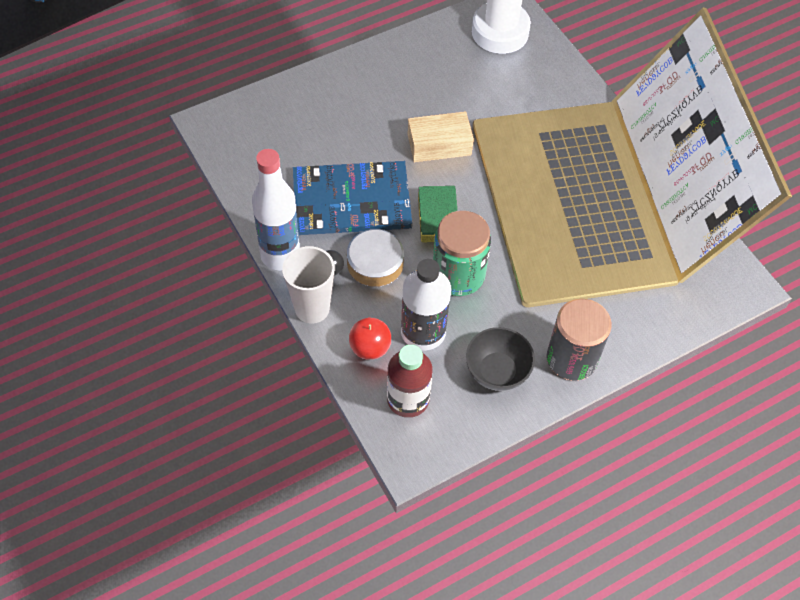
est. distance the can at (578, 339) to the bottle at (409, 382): 0.23 m
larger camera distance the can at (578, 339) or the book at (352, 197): the book
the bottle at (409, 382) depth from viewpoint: 1.43 m
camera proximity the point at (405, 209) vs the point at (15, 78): the point at (405, 209)
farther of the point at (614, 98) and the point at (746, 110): the point at (614, 98)
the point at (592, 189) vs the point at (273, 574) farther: the point at (273, 574)
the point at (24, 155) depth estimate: 2.92 m
